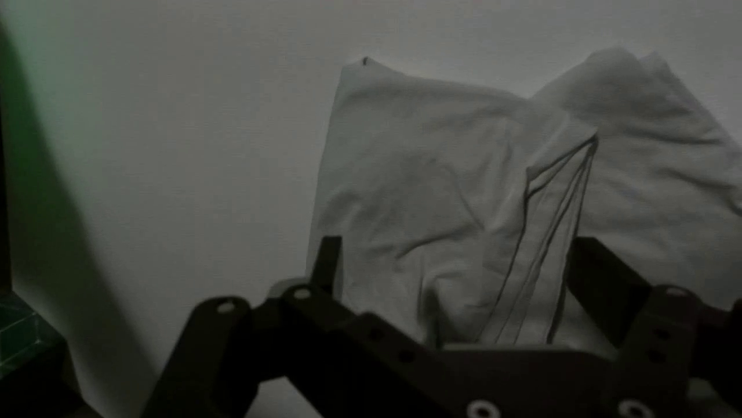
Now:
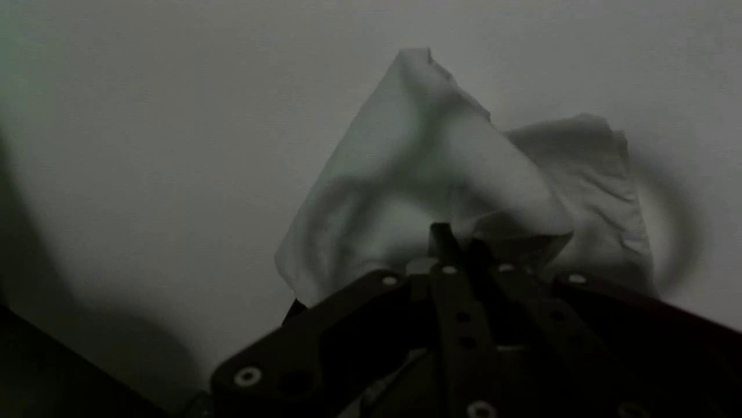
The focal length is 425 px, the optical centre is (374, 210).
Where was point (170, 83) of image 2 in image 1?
[200, 125]
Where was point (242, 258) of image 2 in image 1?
hidden
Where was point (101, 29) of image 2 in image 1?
[137, 81]
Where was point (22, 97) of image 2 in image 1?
[81, 166]
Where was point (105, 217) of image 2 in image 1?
[154, 285]
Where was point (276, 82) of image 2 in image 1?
[300, 100]
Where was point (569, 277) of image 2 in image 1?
on the gripper
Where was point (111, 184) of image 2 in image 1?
[157, 247]
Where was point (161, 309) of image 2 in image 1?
hidden
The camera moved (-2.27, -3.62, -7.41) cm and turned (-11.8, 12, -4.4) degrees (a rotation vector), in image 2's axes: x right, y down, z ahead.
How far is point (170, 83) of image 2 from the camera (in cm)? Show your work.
In image 1: (200, 125)
Lens distortion: small
With the camera's turn undone = (200, 125) rotated by (11.8, -12, 4.4) degrees = (78, -9)
Shift in x = 78 - 170 = -92 px
Pixels from centre = 78 - 374 = -296 px
Depth = (focal length · move right - pixels from centre · move ahead) / shift = (425 · (-2.27) - (-296) · (-7.41)) / (-92) = (-964.75 - 2193.36) / (-92) = -3158.11 / (-92) = 34.3 cm
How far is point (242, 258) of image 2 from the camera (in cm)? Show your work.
In image 1: hidden, so can't triangulate
Estimated depth ≈ 43.1 cm
